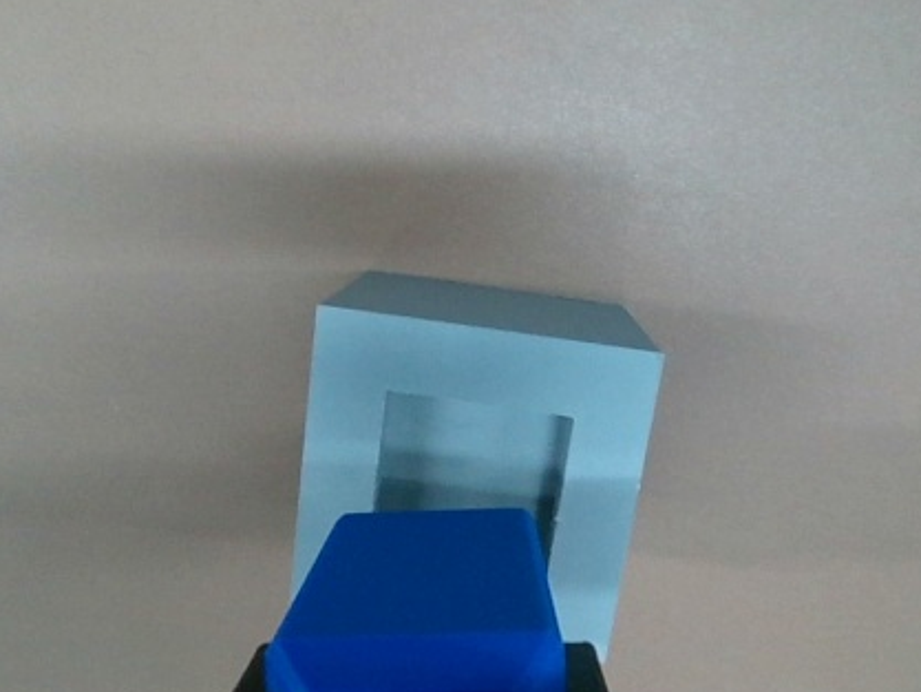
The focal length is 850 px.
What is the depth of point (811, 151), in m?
0.29
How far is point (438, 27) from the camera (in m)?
0.28
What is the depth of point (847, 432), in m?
0.31
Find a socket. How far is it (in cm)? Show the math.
Location: (473, 449)
Endpoints: (305, 424), (639, 486)
Size in the image = √((639 - 305)² + (486 - 424)²) = 340 px
Actual size ≈ 9.3 cm
Distance from the camera = focal length × actual size / size in the image = 850 × 9.3 / 340 = 23.3 cm
